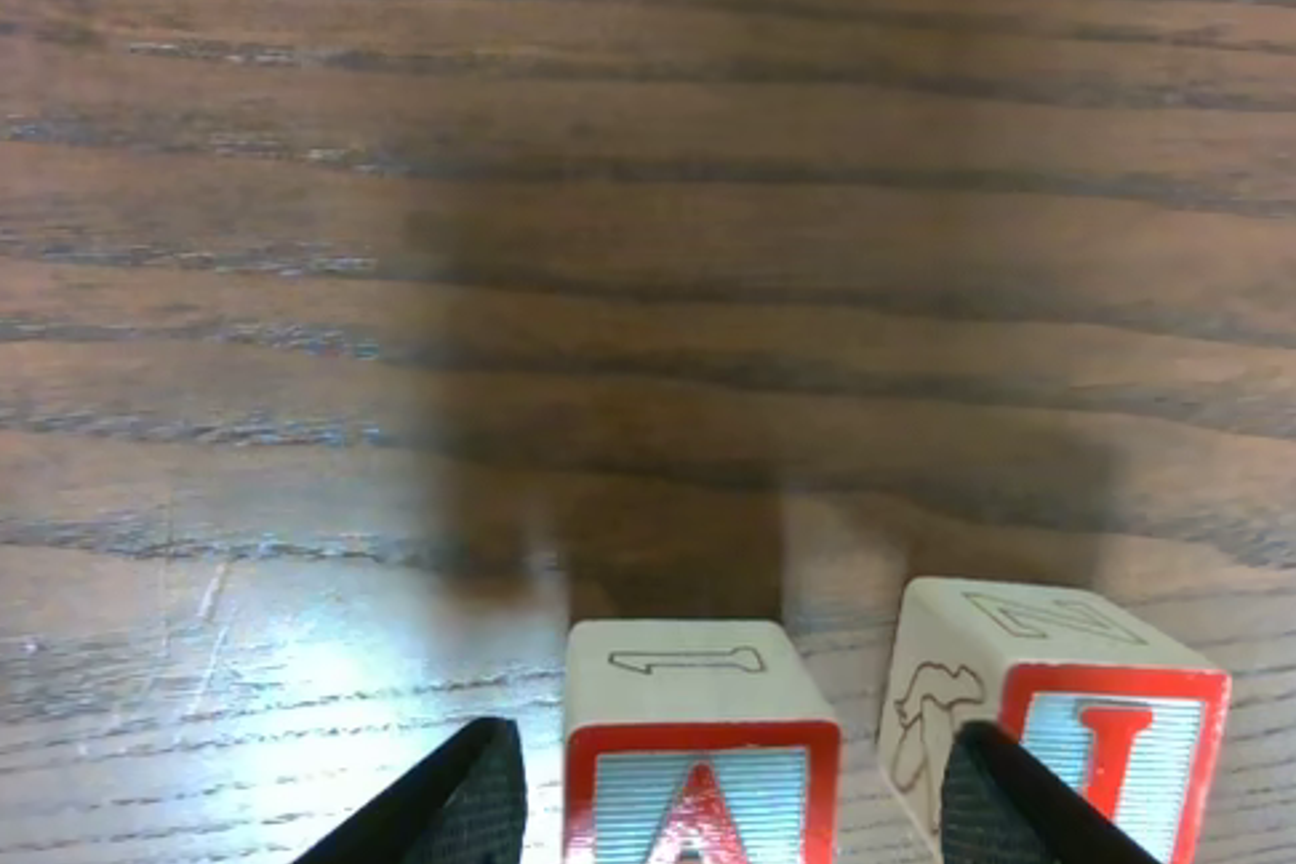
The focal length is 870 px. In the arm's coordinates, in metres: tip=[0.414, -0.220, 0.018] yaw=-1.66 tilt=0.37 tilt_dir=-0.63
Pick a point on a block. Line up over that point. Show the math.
Block: at (700, 758)
Where the gripper would land: (717, 764)
Gap right in the picture ≈ -0.002 m
Gap up in the picture ≈ 0.003 m
Picture right, in the arm's axes = (cos(yaw), sin(yaw)) = (cos(-1.66), sin(-1.66)) = (-0.089, -0.996)
Picture up, in the arm's axes = (-sin(yaw), cos(yaw)) = (0.996, -0.089)
Move = gap right * picture right + gap up * picture up = -0.002 * (-0.089, -0.996) + 0.003 * (0.996, -0.089) = (0.003, 0.002) m
Goal = tip + move = (0.414, -0.220) + (0.003, 0.002) = (0.417, -0.218) m
Length of the move = sqrt(0.003^2 + 0.002^2) = 0.004 m
Already lined up (within 0.02 m)? 0.004 < 0.02, so yes
